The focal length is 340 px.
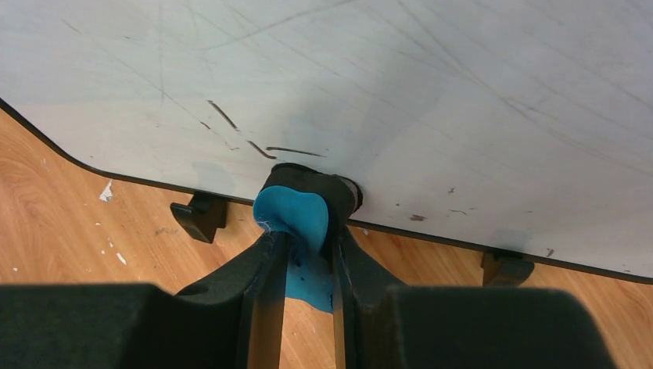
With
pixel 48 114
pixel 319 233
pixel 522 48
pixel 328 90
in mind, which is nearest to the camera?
pixel 522 48

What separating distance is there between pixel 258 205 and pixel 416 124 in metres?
0.062

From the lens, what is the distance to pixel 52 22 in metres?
0.096

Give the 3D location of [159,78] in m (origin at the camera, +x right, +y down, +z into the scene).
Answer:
(-0.053, -0.034, 0.106)

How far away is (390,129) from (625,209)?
0.081 meters

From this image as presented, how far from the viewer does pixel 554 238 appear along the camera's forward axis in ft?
0.439

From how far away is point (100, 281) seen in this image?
0.709 feet

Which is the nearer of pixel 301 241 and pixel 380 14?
pixel 380 14

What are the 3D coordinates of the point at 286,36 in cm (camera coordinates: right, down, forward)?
(-1.0, -3.7, 8.2)

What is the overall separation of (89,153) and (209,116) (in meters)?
0.091

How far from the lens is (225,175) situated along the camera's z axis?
0.154 meters

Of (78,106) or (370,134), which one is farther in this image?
(78,106)

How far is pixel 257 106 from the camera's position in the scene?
4.22 inches

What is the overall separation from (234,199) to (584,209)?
0.151 metres

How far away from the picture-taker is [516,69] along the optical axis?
0.075 meters

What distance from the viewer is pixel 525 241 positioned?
14.2cm

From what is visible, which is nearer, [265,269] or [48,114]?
[265,269]

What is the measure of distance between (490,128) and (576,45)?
1.10 inches

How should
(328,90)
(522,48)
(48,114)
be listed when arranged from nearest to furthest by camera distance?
(522,48)
(328,90)
(48,114)

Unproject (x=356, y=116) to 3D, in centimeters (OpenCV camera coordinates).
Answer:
(0.9, -2.0, 10.0)

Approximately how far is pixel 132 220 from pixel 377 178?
163 mm

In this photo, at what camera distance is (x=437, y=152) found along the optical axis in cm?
10.6

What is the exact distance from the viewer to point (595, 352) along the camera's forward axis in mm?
32
